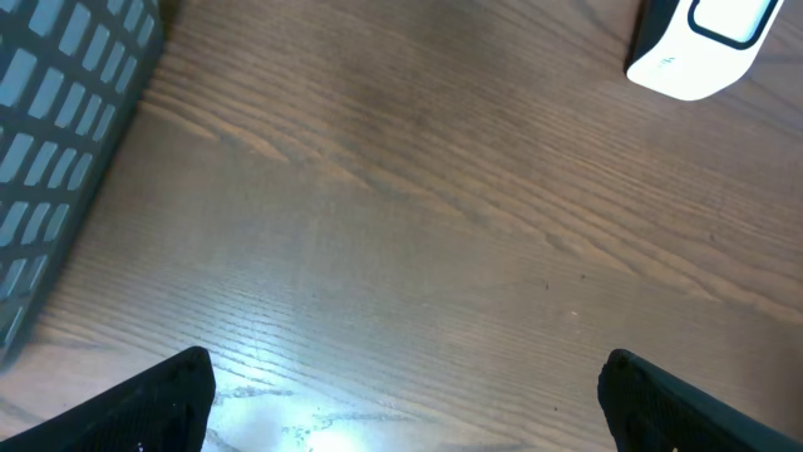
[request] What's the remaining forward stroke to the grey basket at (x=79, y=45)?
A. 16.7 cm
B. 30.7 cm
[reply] A
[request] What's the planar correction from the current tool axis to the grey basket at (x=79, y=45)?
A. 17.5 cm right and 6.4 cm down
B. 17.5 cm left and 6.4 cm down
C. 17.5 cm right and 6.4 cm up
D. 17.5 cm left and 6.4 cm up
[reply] D
